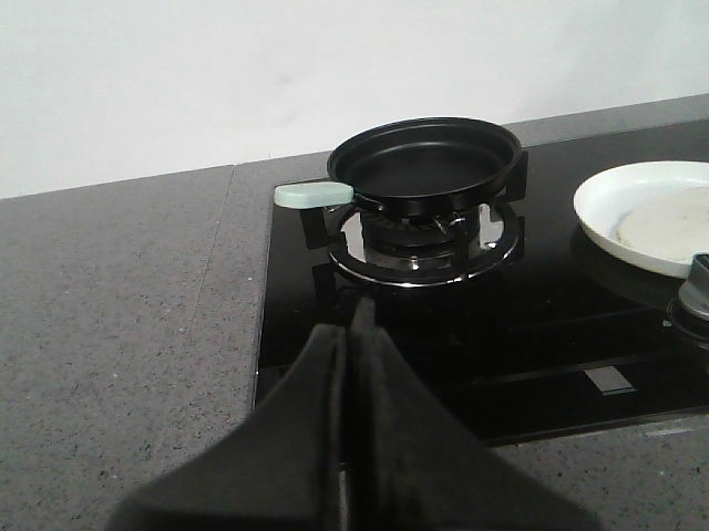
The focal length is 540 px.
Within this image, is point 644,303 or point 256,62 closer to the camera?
point 644,303

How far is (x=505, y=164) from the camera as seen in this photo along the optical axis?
463 millimetres

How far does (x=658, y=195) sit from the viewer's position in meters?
0.516

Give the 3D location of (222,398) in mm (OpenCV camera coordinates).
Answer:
(-92, 109, 377)

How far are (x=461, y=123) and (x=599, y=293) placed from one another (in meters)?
0.207

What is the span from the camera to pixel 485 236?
49.0cm

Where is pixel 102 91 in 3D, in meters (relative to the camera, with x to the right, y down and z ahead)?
(-0.319, -0.189, 0.690)

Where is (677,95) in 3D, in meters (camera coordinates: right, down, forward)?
(0.450, -0.204, 0.767)

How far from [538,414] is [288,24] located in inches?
21.31

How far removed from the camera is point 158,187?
0.724 metres

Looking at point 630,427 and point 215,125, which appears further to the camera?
point 215,125

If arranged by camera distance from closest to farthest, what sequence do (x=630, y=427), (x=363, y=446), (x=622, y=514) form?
(x=363, y=446) < (x=622, y=514) < (x=630, y=427)

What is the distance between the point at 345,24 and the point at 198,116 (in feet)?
0.736

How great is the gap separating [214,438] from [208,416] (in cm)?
2.0

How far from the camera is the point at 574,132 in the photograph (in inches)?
27.86

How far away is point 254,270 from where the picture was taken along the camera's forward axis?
517mm

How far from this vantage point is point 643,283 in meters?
0.419

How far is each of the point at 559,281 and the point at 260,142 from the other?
1.513 feet

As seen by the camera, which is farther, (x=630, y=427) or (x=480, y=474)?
(x=630, y=427)

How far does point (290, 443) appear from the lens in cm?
6.7

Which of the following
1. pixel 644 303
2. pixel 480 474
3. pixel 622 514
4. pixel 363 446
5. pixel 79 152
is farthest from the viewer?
pixel 79 152

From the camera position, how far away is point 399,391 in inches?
3.30

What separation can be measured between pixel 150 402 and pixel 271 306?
118 mm
